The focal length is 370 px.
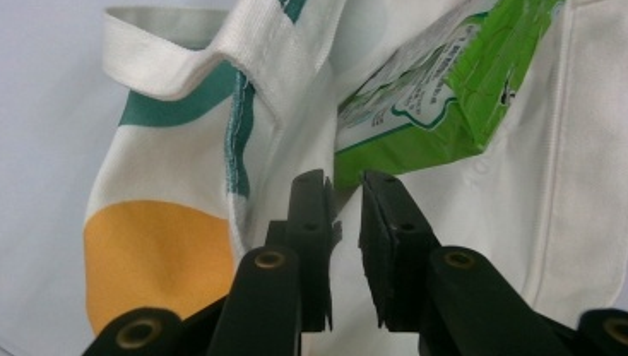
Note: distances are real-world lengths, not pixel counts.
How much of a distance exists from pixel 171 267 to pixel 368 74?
0.504 ft

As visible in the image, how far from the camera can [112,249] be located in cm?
15.0

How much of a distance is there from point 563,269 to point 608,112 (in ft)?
0.23

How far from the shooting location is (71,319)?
185 mm

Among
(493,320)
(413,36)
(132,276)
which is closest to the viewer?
(493,320)

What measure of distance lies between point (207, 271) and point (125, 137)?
0.07m

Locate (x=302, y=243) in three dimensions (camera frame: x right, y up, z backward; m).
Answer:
(-0.003, -0.014, -0.079)

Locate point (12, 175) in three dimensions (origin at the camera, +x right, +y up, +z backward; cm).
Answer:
(-17.0, 0.1, -20.4)

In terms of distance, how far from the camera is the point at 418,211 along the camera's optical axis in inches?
3.39

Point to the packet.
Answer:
(459, 76)

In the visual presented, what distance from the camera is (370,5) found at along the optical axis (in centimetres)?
23.8

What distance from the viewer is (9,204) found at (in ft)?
0.65

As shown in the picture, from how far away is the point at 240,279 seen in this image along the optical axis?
6.6cm

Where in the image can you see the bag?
(596, 144)

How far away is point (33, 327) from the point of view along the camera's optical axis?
182 millimetres

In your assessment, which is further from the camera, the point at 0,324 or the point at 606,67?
the point at 0,324

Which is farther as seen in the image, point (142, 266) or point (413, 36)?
point (413, 36)

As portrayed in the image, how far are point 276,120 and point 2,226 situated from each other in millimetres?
182

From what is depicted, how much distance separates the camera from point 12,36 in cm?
23.1
